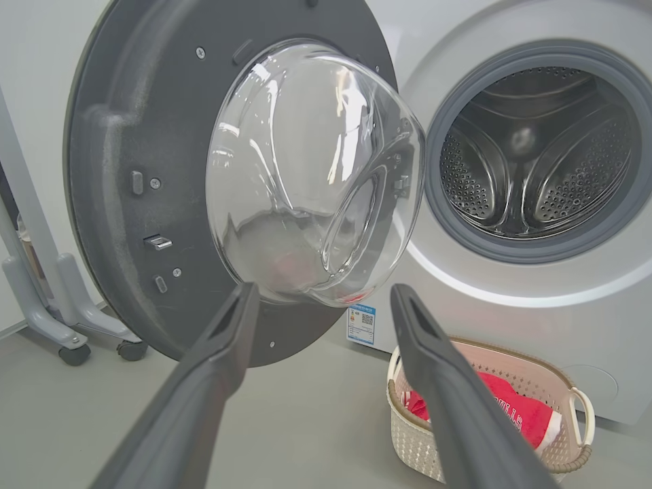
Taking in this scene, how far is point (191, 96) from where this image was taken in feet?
0.467

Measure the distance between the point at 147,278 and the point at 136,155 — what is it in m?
0.052

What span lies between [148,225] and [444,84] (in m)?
0.452

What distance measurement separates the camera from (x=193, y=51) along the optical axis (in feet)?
0.454

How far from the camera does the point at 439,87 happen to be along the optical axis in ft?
1.522

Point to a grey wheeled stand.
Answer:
[31,296]

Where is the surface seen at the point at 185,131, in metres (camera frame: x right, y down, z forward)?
(-0.060, -0.049, 0.145)

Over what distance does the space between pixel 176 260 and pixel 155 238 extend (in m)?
0.014

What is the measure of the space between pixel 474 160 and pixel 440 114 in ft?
0.318

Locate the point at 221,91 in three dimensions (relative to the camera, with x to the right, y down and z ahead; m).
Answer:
(-0.048, -0.070, 0.154)

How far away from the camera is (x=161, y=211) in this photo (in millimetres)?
145

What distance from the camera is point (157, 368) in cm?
62.1

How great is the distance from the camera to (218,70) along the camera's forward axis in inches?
5.89

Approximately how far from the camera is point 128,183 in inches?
5.25

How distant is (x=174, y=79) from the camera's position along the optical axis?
0.440 ft
